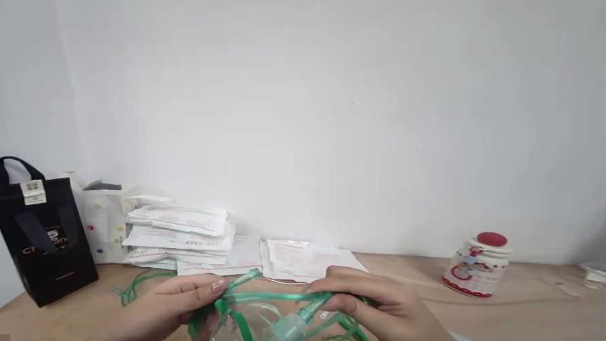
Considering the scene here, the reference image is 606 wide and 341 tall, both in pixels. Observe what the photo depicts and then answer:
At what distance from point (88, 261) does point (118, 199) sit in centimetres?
18.4

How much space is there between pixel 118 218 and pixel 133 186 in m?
0.112

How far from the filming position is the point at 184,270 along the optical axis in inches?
15.94

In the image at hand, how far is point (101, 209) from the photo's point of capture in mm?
372

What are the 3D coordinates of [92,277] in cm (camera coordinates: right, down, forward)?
(-44.7, 31.4, 32.8)

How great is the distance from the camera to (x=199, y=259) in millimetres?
444

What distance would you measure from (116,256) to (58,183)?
28.6 centimetres

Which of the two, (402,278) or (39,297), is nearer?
(39,297)

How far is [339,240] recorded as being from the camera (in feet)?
2.429

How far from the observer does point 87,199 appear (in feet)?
1.164

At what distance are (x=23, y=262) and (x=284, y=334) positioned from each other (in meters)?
0.482

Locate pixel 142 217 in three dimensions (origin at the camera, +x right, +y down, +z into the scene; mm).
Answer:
(-367, 147, 408)

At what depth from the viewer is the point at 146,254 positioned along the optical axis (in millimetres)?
396

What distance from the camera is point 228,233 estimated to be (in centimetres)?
49.8

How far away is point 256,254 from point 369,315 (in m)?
0.429

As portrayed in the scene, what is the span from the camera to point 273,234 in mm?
648

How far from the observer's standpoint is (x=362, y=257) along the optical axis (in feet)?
2.312

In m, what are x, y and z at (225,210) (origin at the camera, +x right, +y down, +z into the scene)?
(-0.216, 0.152, 0.584)

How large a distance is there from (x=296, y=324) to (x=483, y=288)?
0.622 m
